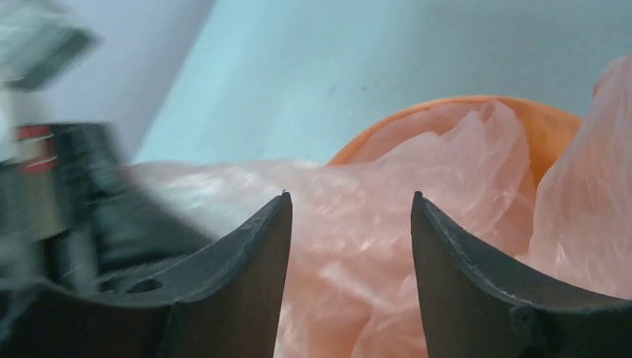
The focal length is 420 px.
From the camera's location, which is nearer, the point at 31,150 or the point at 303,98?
the point at 31,150

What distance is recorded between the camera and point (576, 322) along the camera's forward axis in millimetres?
41

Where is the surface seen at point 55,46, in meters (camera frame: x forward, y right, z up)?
(0.196, -0.117, 0.060)

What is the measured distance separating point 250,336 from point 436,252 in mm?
47

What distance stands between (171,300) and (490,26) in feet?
1.820

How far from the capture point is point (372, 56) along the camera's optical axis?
1.907 ft

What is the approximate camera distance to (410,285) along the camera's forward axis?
0.757ft

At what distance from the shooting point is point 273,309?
116mm

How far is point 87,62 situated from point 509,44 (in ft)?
2.091

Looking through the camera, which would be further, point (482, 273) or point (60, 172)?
point (60, 172)

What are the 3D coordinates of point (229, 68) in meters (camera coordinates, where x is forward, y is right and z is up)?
(0.701, -0.142, 0.184)

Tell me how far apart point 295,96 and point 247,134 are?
9.3 cm

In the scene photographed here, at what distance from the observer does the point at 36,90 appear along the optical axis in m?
0.194

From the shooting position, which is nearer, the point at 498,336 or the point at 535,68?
the point at 498,336

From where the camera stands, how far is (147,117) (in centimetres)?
81.0

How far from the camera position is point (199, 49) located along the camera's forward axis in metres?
0.750

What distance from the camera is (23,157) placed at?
7.41 inches
